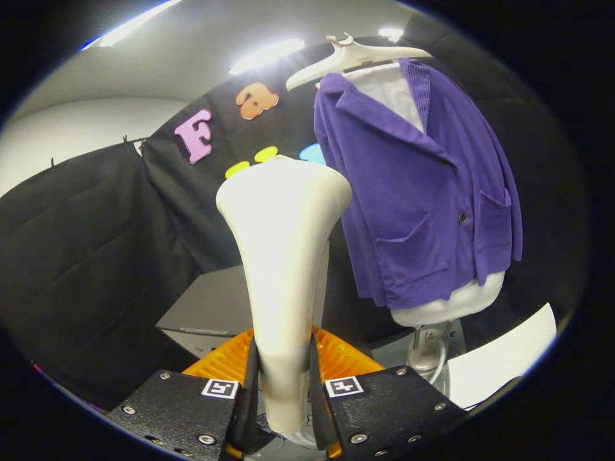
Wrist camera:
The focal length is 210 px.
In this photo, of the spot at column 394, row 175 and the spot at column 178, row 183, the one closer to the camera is the spot at column 394, row 175.
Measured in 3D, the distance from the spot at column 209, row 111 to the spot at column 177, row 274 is 1024 mm.
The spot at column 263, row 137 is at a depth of 872 mm.
